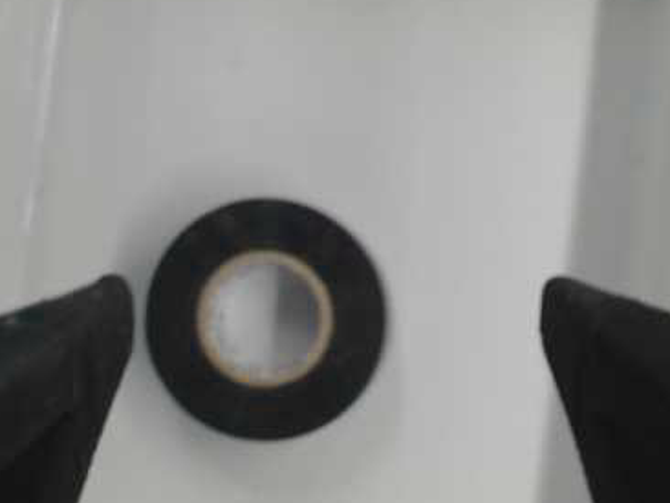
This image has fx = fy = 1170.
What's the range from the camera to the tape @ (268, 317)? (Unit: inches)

12.5

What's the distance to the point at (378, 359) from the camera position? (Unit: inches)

12.3

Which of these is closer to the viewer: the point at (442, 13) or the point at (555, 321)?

point at (555, 321)

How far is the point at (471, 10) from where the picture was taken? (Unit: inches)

13.1

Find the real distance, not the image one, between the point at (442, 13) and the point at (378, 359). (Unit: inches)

4.0

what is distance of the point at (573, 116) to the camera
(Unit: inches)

13.0

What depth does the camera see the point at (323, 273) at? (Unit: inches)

12.3

